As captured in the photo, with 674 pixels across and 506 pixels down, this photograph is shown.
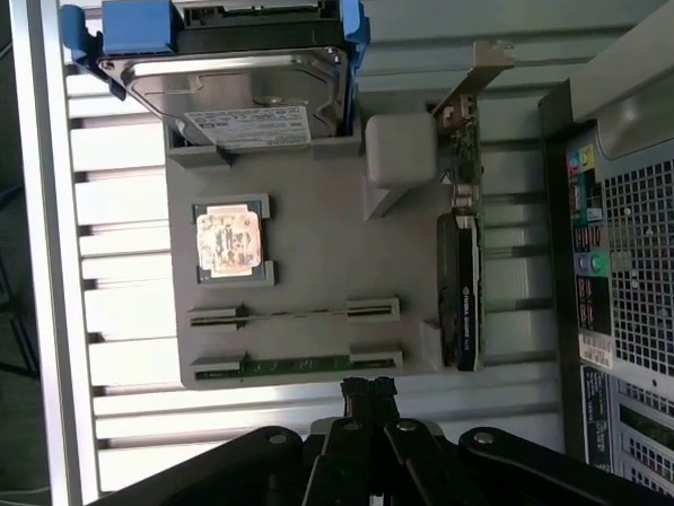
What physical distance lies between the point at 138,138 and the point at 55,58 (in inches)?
3.36

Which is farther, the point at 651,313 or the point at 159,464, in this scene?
the point at 159,464

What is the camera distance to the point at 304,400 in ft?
1.066

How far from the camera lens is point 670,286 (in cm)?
22.2

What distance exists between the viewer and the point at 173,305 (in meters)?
0.326

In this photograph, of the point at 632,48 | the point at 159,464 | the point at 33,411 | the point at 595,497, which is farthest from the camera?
the point at 33,411

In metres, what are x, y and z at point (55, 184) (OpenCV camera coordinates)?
(-0.209, -0.051, 0.331)

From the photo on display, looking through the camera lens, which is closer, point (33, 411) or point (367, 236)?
point (367, 236)

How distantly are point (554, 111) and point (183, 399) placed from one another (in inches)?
13.00

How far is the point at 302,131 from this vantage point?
269 mm

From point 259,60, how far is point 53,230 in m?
0.242

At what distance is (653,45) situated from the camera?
20.3 centimetres

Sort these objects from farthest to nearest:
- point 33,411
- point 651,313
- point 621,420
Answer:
1. point 33,411
2. point 621,420
3. point 651,313

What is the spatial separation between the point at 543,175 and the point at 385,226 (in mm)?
125

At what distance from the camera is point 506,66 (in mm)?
205

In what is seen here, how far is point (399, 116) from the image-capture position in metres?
0.184

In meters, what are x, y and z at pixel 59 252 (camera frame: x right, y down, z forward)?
(-0.206, 0.000, 0.330)

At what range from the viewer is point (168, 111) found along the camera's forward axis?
0.222 m

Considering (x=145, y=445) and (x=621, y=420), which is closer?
(x=621, y=420)

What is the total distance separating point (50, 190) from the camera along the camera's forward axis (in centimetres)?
33.0

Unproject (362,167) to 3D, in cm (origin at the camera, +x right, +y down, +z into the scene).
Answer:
(1.9, -6.1, 31.8)

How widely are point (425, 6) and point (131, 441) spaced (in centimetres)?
39.0

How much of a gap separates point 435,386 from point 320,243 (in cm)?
13.6
